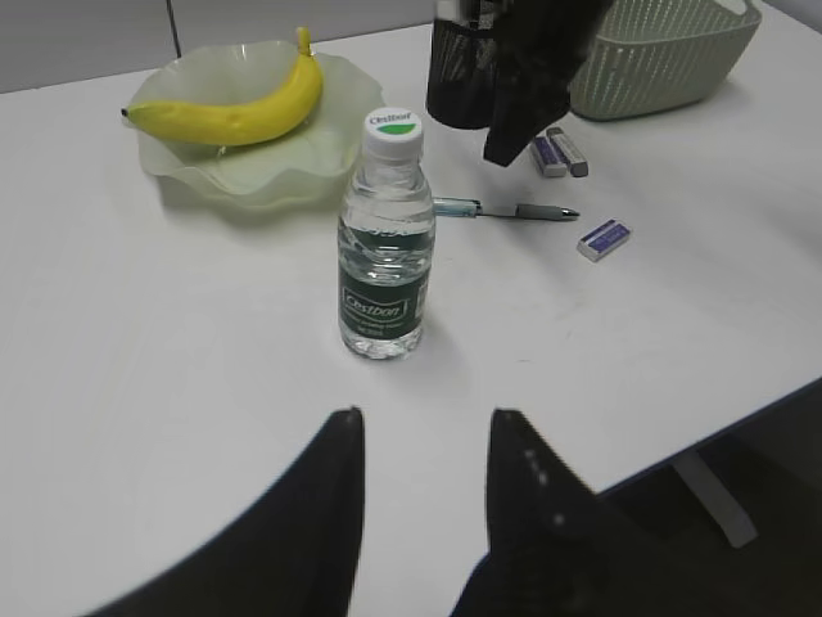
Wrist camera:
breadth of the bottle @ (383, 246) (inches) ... 2.2
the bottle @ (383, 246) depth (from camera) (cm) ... 35.4
